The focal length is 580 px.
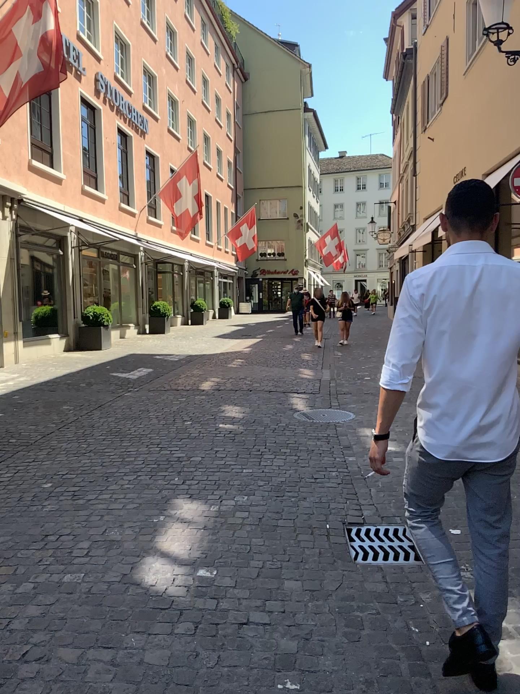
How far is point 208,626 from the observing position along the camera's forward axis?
2395mm

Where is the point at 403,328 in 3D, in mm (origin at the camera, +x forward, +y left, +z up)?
(1942, -478, 57)

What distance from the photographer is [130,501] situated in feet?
12.7

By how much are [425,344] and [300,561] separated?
158 centimetres

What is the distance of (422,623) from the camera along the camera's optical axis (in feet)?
8.00

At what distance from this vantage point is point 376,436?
210 cm

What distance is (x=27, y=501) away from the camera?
3928mm

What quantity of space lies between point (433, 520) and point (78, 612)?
1.56 m

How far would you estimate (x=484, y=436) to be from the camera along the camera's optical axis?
190 cm

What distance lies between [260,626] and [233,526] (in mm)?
1075

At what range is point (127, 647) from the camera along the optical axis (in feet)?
7.36

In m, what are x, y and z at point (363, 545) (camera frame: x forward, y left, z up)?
(3.24, -0.57, -1.12)

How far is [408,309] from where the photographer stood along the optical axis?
1922 millimetres

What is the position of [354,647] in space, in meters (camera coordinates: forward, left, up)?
(2.27, -0.37, -1.19)

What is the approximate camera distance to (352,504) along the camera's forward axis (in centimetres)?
387

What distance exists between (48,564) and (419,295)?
234 centimetres

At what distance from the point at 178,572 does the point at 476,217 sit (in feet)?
7.01
